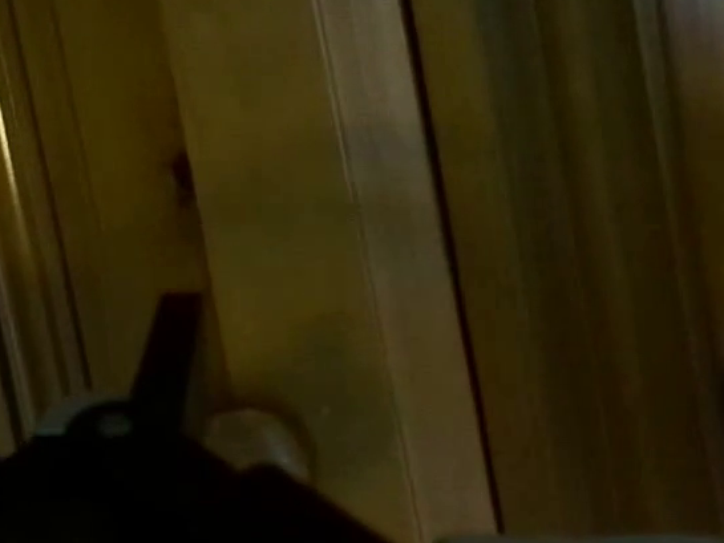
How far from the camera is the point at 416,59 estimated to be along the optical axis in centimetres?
31.4

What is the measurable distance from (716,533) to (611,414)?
0.136ft

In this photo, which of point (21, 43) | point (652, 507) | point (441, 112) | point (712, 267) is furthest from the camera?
point (21, 43)

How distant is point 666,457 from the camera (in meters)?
0.271

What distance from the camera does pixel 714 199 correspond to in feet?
0.792

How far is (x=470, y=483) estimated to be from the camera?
0.330 m

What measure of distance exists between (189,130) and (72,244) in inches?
2.71

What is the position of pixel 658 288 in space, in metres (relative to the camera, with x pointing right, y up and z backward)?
(0.076, -0.004, -0.259)

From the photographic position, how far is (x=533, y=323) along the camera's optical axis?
0.313 m

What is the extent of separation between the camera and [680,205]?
0.812 ft

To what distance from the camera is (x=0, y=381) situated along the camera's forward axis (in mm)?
383

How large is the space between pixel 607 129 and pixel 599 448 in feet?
0.331

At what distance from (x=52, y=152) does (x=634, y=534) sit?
0.779 feet

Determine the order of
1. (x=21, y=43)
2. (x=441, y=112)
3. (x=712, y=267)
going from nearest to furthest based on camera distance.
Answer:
(x=712, y=267) → (x=441, y=112) → (x=21, y=43)

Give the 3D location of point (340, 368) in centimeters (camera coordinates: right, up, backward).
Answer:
(-0.8, -3.2, -33.4)

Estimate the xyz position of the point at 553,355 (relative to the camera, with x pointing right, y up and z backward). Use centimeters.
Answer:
(5.9, -2.6, -31.3)

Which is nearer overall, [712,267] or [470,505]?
[712,267]

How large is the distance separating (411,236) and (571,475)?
0.090m

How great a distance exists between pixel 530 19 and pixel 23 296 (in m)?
0.218

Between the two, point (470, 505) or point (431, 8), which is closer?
point (431, 8)

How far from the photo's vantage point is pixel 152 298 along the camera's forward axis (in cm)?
35.5

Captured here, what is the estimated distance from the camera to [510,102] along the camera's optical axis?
30.0 cm

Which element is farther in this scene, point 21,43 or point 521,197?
point 21,43
